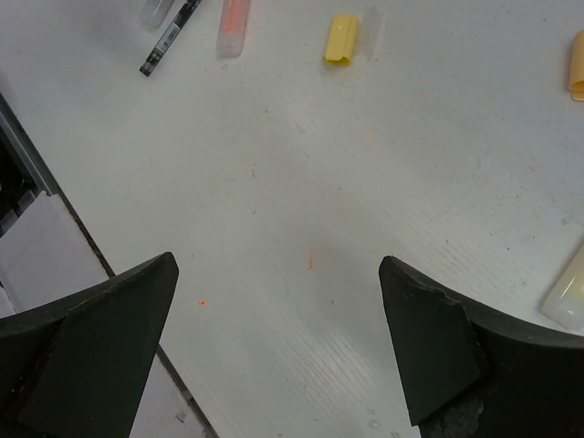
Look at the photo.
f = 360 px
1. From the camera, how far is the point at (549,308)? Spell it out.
twenty-two centimetres
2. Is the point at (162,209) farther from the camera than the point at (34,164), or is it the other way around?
the point at (34,164)
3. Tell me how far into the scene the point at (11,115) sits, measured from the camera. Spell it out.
forty-one centimetres
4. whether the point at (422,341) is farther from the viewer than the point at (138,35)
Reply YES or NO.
NO
